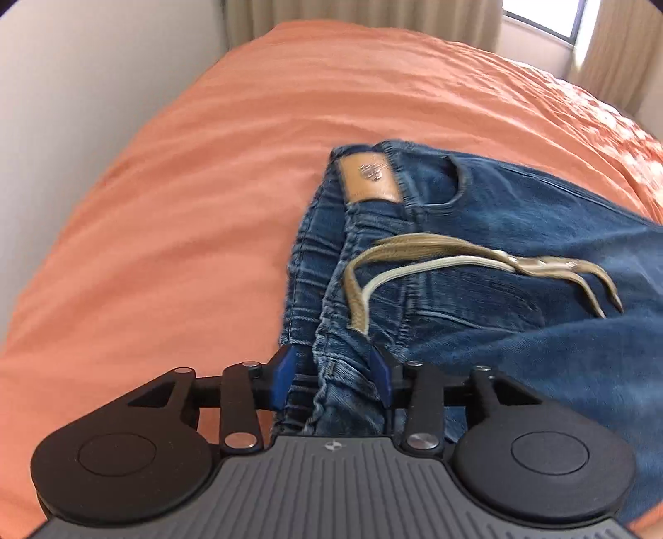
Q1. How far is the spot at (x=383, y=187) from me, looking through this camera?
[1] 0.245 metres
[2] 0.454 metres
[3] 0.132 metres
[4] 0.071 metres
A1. [1] 0.245 metres

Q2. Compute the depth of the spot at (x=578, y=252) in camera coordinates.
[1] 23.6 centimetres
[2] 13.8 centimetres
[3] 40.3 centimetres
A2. [1] 23.6 centimetres

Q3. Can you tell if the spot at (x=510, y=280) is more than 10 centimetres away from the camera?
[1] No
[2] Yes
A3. [2] Yes

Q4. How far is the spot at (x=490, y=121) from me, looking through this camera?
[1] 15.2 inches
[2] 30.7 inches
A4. [1] 15.2 inches

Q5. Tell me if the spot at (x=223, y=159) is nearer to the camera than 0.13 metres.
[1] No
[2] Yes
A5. [1] No

